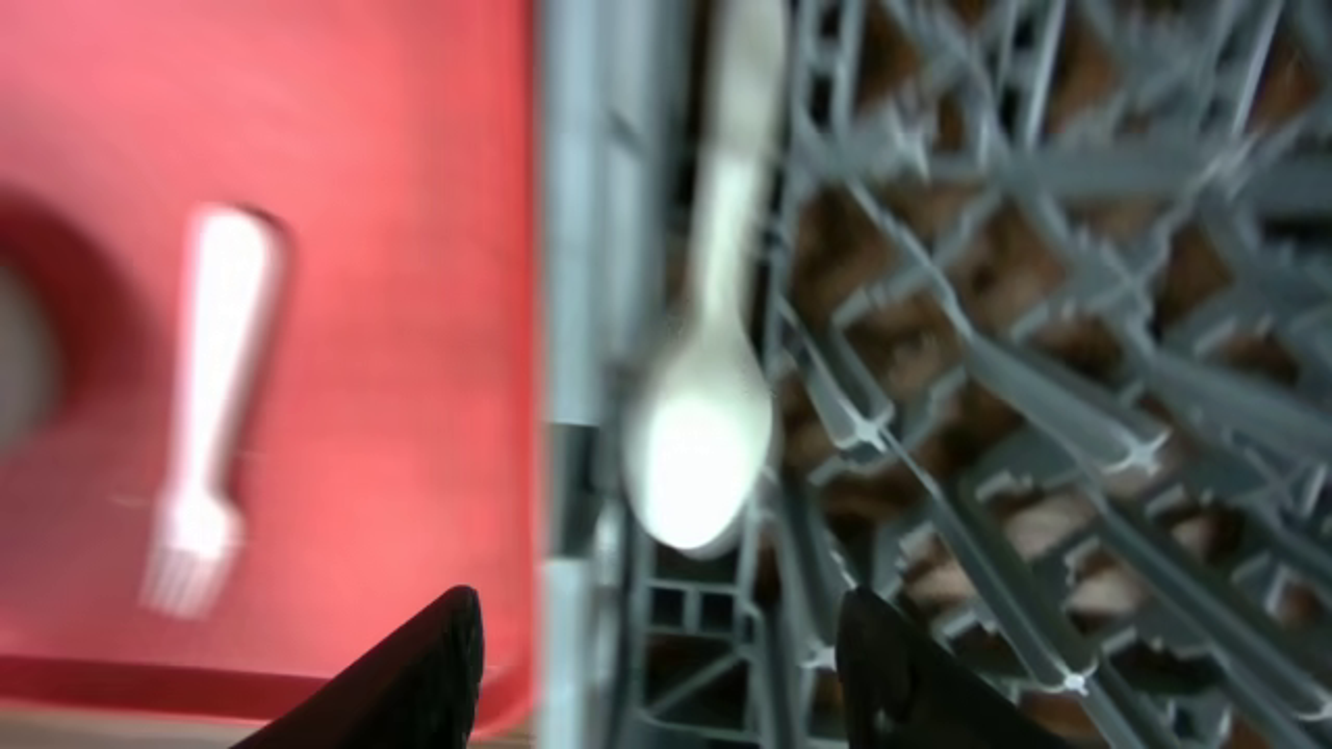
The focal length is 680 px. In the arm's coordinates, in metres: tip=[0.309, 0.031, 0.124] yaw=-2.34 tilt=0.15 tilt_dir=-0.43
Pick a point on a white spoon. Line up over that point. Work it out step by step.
White spoon: pixel (708, 396)
Where the gripper would land: (676, 433)
Offset right in the image ≈ 0.007 m
Offset up in the image ≈ 0.007 m
Image right, in the arm's axes = (cos(yaw), sin(yaw)) = (cos(-2.34), sin(-2.34)) = (-0.696, -0.718)
Image up, in the arm's axes = (-sin(yaw), cos(yaw)) = (0.718, -0.696)
Move = offset right × image right + offset up × image up = 0.007 × (-0.696, -0.718) + 0.007 × (0.718, -0.696) = (0.000, -0.010) m
Goal = tip + move = (0.309, 0.031) + (0.000, -0.010) = (0.309, 0.021) m
Length of the move = √(0.000² + (-0.010)²) = 0.010 m
Lined up before moving (within 0.02 m)? 0.010 < 0.02, so yes
